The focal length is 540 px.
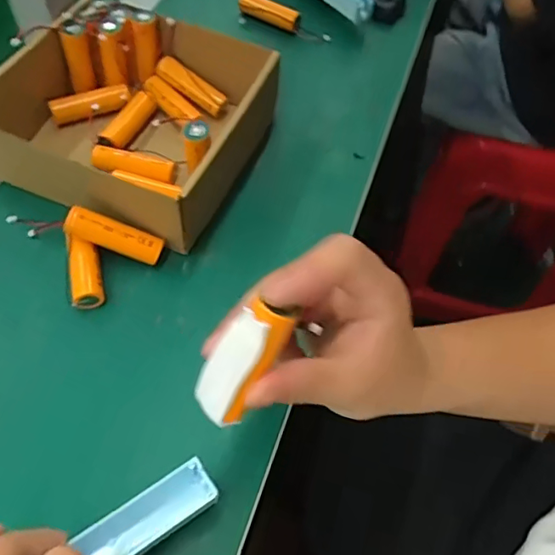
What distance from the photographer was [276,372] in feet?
0.82

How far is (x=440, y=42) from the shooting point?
2.543ft

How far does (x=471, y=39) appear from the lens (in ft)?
2.61

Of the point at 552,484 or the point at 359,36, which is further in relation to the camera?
the point at 359,36

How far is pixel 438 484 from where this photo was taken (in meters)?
0.49

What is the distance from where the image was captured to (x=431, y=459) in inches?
19.32

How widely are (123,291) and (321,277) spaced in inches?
8.52

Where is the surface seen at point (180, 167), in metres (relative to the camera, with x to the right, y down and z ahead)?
(-0.085, -0.097, 0.470)

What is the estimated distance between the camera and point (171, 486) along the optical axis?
0.31m

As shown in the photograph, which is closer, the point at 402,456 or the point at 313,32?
the point at 402,456

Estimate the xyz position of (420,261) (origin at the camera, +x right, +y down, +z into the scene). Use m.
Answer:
(0.276, -0.031, 1.046)

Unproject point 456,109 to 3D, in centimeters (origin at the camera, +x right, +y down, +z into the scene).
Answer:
(26.3, -24.7, 79.2)

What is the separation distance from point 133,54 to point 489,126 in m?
0.54

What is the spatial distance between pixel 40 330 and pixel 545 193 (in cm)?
76.8

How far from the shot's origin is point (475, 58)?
0.77m

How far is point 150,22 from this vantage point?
0.48m

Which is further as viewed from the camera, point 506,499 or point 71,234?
point 506,499

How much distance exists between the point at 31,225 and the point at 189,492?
0.812 ft

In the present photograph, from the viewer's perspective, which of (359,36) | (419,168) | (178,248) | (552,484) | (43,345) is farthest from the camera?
(419,168)

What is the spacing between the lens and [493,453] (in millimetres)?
475

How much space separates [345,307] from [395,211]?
72.3 cm

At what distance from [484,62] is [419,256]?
37.9 cm

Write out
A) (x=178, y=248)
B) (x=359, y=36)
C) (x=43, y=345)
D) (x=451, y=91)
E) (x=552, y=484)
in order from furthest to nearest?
(x=451, y=91) > (x=359, y=36) > (x=552, y=484) > (x=178, y=248) > (x=43, y=345)
